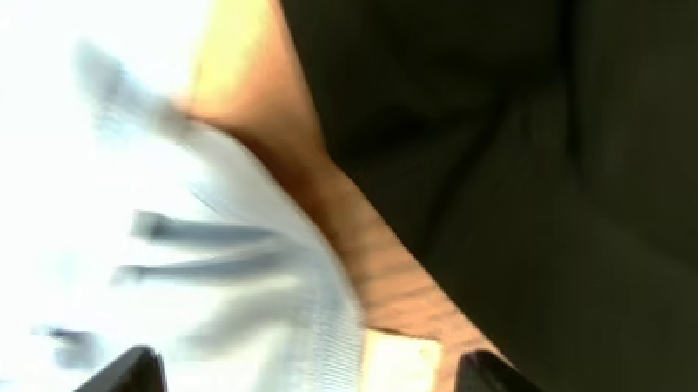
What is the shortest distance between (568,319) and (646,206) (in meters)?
0.04

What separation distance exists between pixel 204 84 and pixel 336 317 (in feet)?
0.26

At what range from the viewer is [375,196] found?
0.16 meters

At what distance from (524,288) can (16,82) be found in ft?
0.50

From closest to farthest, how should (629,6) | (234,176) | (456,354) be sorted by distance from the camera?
(629,6)
(234,176)
(456,354)

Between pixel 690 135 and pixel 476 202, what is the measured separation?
56 mm

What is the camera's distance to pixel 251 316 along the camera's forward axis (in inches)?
6.84

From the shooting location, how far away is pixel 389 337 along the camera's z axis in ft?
0.58

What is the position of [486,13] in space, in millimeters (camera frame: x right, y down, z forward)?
(33, -44, 137)

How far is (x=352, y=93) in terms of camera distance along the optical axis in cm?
14.6

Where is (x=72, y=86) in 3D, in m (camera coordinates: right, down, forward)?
(-0.075, -0.030, 0.147)

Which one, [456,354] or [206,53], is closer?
[206,53]

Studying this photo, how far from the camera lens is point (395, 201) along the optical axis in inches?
6.17

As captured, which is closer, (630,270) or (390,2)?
(390,2)

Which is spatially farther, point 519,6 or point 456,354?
point 456,354

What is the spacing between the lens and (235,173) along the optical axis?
0.514 feet

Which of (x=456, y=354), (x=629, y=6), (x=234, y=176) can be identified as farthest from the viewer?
(x=456, y=354)

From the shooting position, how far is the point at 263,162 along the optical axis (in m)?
0.16

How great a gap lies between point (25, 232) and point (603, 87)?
0.540 ft

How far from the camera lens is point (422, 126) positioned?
148 millimetres

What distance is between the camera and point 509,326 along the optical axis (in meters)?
0.17

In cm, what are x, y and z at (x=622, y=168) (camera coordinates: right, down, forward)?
(7.0, -0.7, 15.0)

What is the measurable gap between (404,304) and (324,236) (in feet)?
0.11
